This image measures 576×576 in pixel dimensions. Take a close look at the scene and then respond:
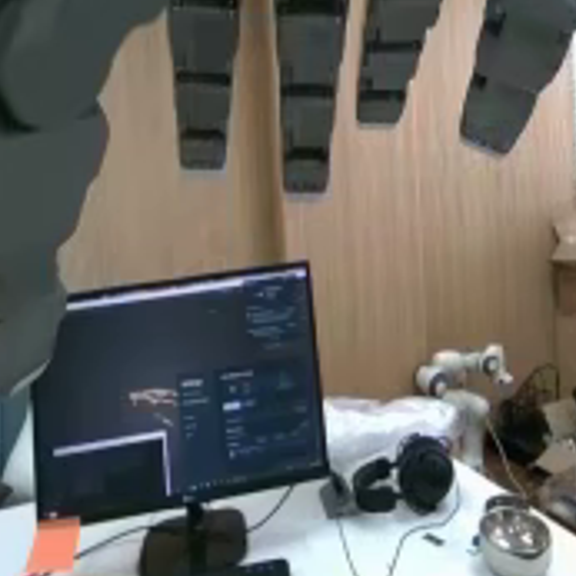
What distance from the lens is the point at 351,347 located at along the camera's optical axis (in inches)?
105.09

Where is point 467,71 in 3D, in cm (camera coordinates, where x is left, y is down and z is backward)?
(-121.7, -110.5, -306.5)

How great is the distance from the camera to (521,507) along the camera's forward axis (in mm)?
849

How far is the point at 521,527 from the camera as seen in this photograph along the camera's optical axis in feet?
2.522

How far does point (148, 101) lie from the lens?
2.500 metres

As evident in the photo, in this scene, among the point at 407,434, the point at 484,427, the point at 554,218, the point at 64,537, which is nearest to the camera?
the point at 64,537

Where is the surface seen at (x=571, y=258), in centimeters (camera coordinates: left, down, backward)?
(-200.5, -16.1, -322.3)

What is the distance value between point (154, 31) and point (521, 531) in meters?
2.479

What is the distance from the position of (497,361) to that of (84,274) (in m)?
2.440

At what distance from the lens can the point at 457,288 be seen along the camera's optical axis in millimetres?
3025

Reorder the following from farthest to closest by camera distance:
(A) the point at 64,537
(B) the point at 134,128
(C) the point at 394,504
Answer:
(B) the point at 134,128 > (C) the point at 394,504 > (A) the point at 64,537

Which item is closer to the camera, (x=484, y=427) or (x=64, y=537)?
(x=64, y=537)

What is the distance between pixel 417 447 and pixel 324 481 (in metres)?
0.241

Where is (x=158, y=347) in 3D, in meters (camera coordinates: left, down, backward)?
(0.251, 0.087, -0.881)

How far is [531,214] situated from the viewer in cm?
325.2

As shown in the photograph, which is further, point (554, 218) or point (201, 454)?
point (554, 218)

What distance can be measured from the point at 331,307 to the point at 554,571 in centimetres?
191.0

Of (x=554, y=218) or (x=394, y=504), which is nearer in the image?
(x=394, y=504)

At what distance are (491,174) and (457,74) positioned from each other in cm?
56.0

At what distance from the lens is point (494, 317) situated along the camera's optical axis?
3.129 meters

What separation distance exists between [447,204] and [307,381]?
2.376 metres

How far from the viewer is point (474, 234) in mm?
3071

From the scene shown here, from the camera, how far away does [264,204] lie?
2.723 meters
